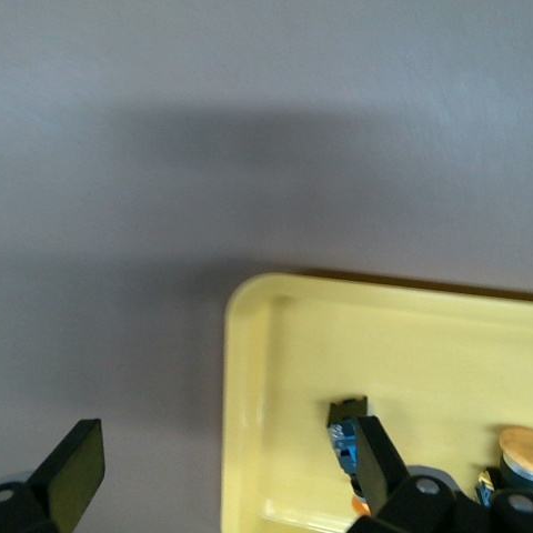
Query: How far in front of the tool tip does the yellow tray at (451, 369) sit along the gripper's axis, ignoring sideways offset? Roughly is fine.
Result: About 13 cm
Query: Relative to where the hand is now, is the yellow tray at (451, 369) left or right?
Result: Right
